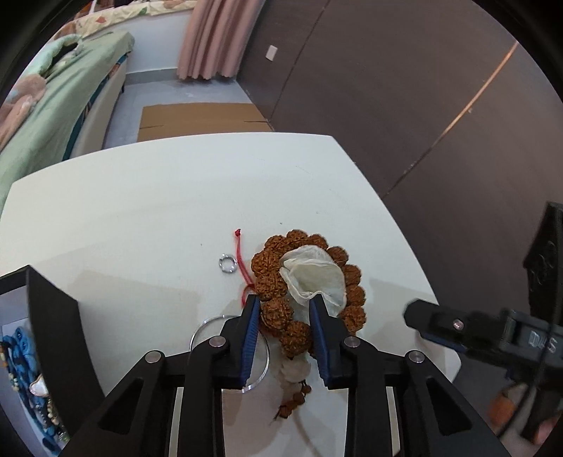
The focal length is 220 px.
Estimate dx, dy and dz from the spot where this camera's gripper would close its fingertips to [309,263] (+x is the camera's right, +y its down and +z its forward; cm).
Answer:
(1.6, -2.3, 0.1)

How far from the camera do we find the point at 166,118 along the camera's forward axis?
83.0 cm

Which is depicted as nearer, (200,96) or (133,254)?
(133,254)

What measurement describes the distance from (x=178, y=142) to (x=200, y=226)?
107 mm

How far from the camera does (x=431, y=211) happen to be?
18.85 inches

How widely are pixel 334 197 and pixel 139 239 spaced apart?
0.18 metres

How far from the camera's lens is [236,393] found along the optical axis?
0.344ft

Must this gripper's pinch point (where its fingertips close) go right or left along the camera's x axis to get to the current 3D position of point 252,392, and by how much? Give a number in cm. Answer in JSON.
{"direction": "left", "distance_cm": 1.9}

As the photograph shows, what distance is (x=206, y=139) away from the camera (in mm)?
198

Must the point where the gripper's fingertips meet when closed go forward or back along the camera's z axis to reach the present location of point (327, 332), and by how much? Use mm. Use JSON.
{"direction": "back", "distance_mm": 45}

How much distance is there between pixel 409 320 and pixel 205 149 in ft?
0.73

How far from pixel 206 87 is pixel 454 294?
5.468 feet

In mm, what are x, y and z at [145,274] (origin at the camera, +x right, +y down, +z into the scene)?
(-89, 20, 120)

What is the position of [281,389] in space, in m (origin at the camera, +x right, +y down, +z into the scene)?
(-0.001, 0.091, 0.114)

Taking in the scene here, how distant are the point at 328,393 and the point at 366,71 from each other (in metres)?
0.80

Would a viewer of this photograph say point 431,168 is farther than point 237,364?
Yes

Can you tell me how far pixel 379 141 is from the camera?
56.1 centimetres

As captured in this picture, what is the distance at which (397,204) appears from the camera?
56.9 centimetres

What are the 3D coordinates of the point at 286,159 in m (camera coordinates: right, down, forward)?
(0.004, -0.092, 0.223)

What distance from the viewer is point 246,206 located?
174 millimetres

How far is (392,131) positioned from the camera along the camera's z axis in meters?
0.51

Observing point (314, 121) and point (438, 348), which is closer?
point (438, 348)

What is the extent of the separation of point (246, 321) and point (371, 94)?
72.5 centimetres

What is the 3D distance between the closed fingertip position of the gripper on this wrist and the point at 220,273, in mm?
45

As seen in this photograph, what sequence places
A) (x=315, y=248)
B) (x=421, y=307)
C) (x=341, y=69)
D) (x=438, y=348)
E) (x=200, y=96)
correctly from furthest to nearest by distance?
(x=200, y=96), (x=341, y=69), (x=438, y=348), (x=315, y=248), (x=421, y=307)

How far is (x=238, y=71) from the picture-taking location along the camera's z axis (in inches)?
47.04

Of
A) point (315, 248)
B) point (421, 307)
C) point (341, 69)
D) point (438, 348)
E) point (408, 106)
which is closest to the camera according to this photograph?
point (421, 307)
